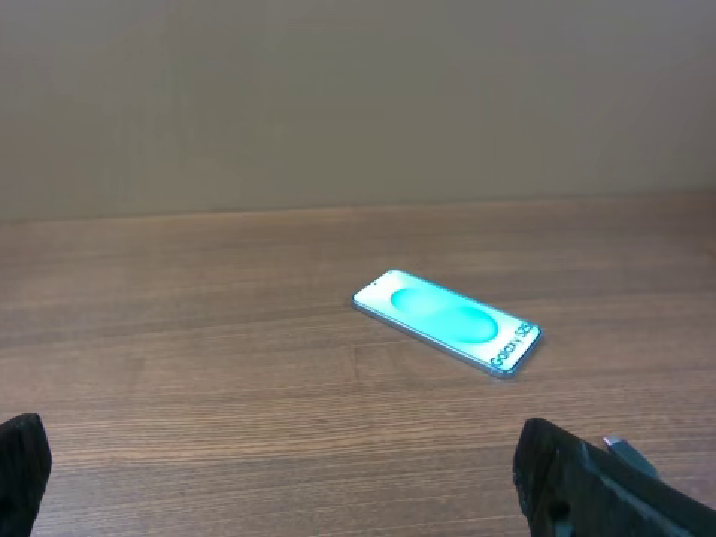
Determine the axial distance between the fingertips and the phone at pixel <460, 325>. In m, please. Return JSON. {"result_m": 0.262}
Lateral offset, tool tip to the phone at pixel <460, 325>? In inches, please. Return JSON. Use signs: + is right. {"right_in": 5.4}
